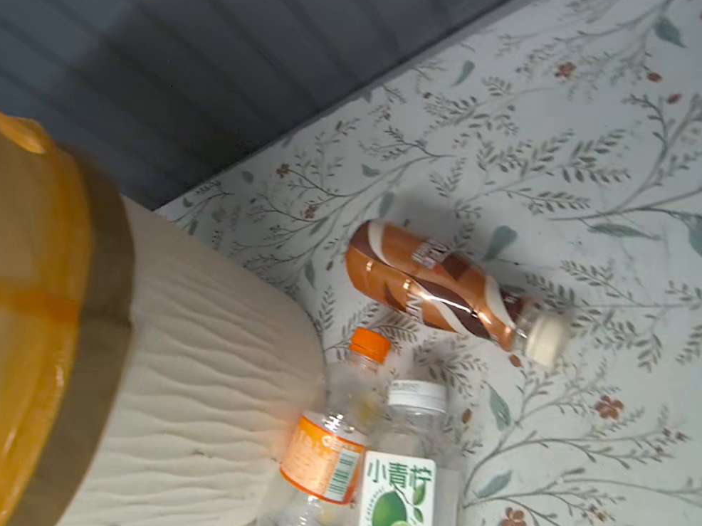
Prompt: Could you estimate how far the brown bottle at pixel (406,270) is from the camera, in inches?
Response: 13.3

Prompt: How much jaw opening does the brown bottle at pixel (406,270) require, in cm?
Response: 4.8

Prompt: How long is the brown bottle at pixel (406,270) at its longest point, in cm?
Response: 16.3

